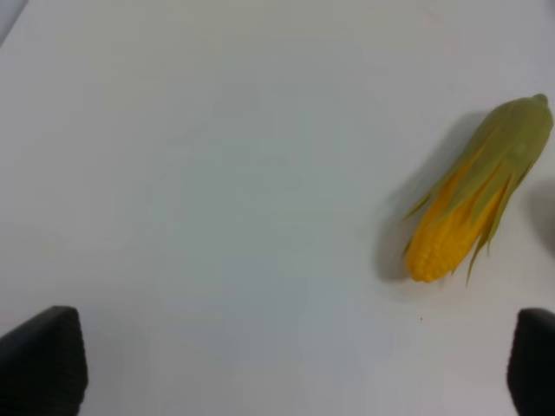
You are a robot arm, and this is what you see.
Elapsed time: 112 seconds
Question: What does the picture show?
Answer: An ear of corn, partly wrapped in its green husk, lies on a plain pale surface.

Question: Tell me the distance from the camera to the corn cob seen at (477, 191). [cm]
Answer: 38.1

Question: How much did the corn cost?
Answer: The photo can't tell me its price.

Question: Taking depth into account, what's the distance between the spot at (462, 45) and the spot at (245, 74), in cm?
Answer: 20.9

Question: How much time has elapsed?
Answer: 112 seconds

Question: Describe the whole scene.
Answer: A yellow corn cob with a green husk lies at an angle on the right side of a mostly empty, pale surface. Dark, rounded shapes, likely the gripper's fingers, show at the lower left and lower right corners. Part of a greyish object is cut off at the right edge.

